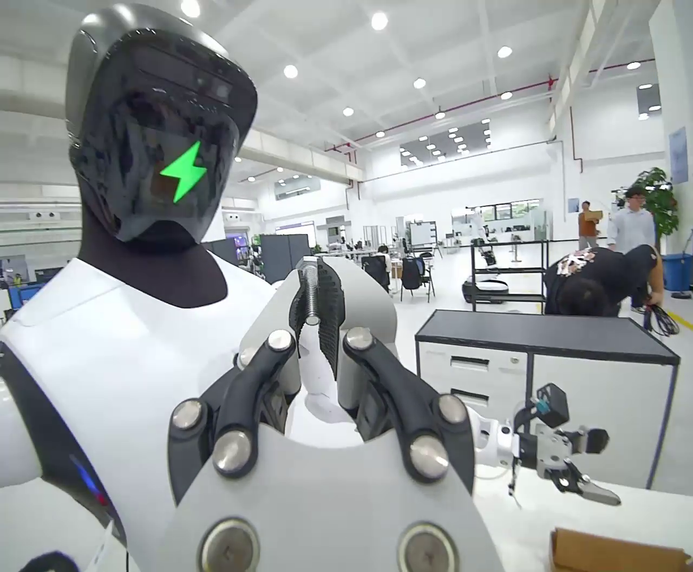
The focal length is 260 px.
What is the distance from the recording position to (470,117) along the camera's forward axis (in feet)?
20.586

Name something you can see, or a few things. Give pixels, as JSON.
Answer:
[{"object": "threaded bolt", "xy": [308, 295]}]

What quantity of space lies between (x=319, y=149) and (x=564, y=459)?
7974 millimetres

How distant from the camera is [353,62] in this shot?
4415 millimetres

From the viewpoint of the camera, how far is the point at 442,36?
3941mm

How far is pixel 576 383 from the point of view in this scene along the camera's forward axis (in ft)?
2.315

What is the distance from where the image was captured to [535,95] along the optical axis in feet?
17.079

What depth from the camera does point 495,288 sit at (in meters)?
3.405

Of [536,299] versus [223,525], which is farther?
[536,299]

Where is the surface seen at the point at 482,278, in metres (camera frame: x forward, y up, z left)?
(3.662, -0.048, -2.175)

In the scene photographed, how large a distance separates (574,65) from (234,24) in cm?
556.1

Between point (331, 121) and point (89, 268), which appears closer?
point (89, 268)

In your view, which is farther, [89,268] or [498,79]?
[498,79]

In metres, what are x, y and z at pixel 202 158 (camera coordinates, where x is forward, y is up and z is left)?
(0.272, 0.122, 0.135)

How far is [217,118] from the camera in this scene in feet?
0.847

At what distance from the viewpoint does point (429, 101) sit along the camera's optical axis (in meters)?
5.643

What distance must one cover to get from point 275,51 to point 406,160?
448.4cm

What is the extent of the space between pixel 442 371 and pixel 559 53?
21.655ft
